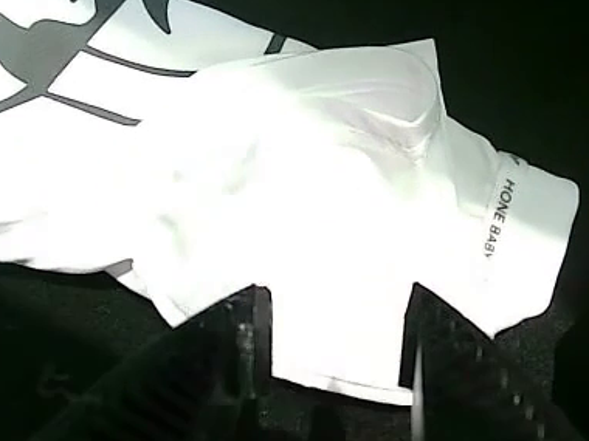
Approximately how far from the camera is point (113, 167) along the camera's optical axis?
9.75 inches

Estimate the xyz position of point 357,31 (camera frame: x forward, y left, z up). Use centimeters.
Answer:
(25.5, -2.3, 6.9)

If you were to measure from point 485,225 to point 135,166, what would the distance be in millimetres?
123

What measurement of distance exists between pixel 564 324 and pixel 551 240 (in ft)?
0.151

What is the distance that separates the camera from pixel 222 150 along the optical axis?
239 mm

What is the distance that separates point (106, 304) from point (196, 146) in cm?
7.2

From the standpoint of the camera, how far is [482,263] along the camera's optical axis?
0.240 meters

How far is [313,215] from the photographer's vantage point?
232mm

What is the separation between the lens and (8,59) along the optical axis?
0.247 meters

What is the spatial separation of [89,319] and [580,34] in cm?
21.1

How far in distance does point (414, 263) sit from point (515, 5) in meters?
0.103

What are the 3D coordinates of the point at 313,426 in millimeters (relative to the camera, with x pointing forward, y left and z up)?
(274, -7, -79)

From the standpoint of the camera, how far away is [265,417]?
0.274 metres

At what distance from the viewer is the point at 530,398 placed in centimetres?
10.4

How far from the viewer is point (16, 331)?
267 mm

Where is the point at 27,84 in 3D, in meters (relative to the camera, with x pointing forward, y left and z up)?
(0.248, 0.095, 0.048)

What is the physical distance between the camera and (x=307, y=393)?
0.894ft

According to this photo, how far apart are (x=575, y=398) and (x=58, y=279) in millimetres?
202
